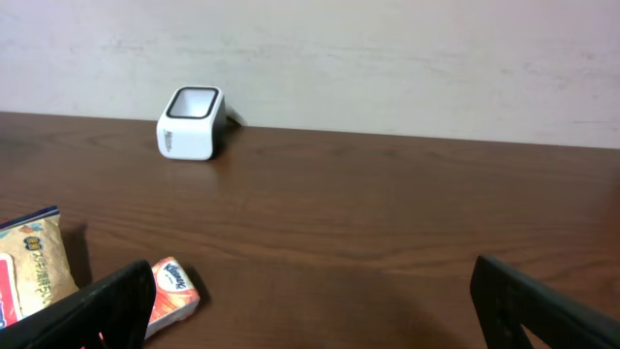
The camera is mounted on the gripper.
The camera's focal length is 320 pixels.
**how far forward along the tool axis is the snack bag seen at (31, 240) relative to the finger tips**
around 16.1 cm

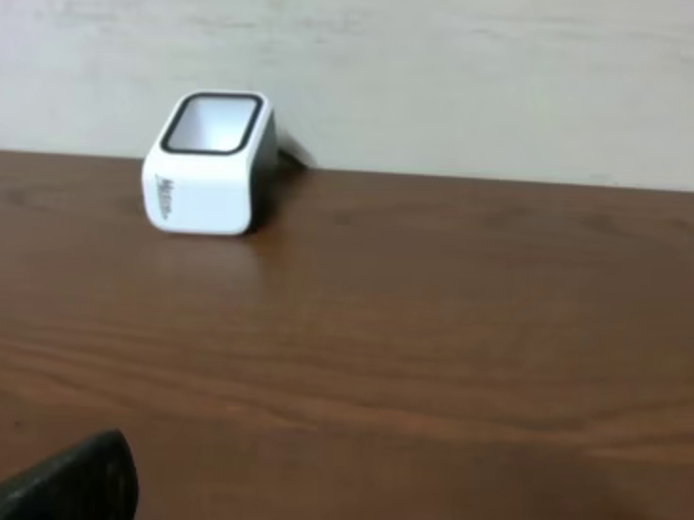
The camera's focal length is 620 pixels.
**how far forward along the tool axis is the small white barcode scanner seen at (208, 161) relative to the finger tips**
around 39.1 cm

